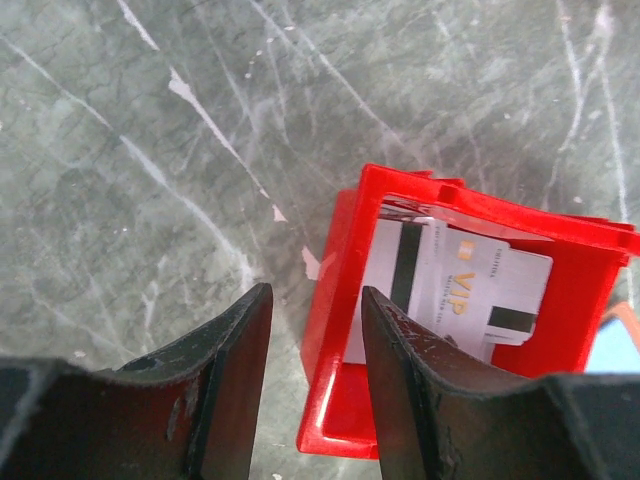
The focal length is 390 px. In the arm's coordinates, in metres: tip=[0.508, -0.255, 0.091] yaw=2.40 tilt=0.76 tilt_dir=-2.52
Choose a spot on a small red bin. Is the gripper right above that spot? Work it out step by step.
Small red bin: at (338, 427)
Spot straight below the gripper: (297, 257)
Offset right in the picture ≈ 0.009 m
Offset up in the picture ≈ -0.061 m
Picture right, in the arm's axes = (cos(yaw), sin(yaw)) = (cos(2.40), sin(2.40)) = (-0.737, 0.675)
Picture up, in the arm's axes = (-sin(yaw), cos(yaw)) = (-0.675, -0.737)
Move = offset right × picture right + offset up × picture up = 0.009 × (-0.737, 0.675) + (-0.061) × (-0.675, -0.737) = (0.035, 0.051) m
Target = tip + move = (0.508, -0.255) + (0.035, 0.051) = (0.543, -0.204) m
Distance to move = √(0.035² + 0.051²) = 0.062 m
Lined up (within 0.02 m)? 0.062 ≥ 0.02, so no
